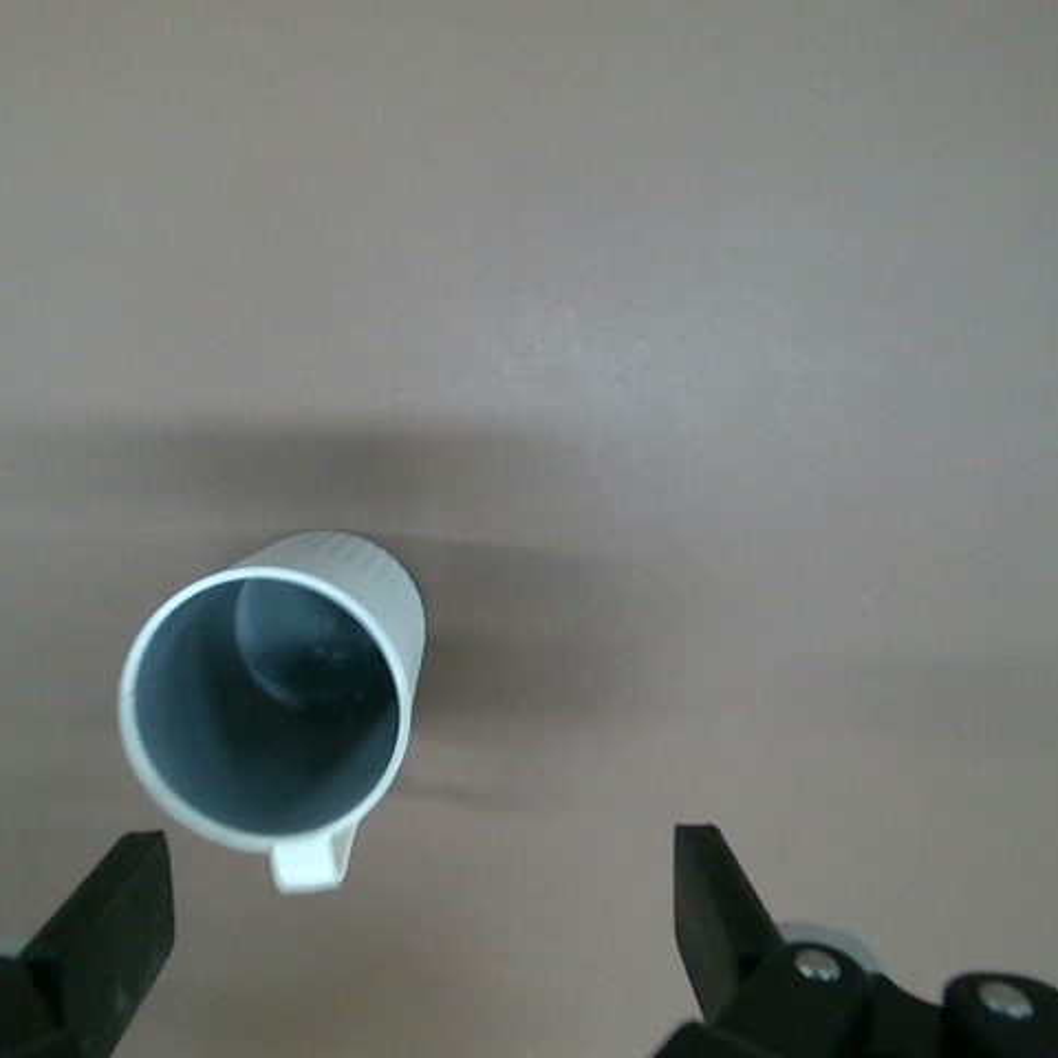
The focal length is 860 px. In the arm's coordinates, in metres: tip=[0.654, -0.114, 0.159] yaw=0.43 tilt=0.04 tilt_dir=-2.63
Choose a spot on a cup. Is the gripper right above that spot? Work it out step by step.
Cup: at (278, 706)
Going straight down, the gripper lands at: (462, 637)
Offset right in the image ≈ -0.071 m
Offset up in the image ≈ -0.026 m
Image right, in the arm's axes = (cos(yaw), sin(yaw)) = (cos(0.43), sin(0.43)) = (0.909, 0.417)
Image up, in the arm's axes = (-sin(yaw), cos(yaw)) = (-0.417, 0.909)
Move = offset right × image right + offset up × image up = -0.071 × (0.909, 0.417) + (-0.026) × (-0.417, 0.909) = (-0.054, -0.053) m
Goal = tip + move = (0.654, -0.114) + (-0.054, -0.053) = (0.600, -0.167) m
Distance to move = √((-0.054)² + (-0.053)²) = 0.076 m
Lined up (within 0.02 m)? 0.076 ≥ 0.02, so no
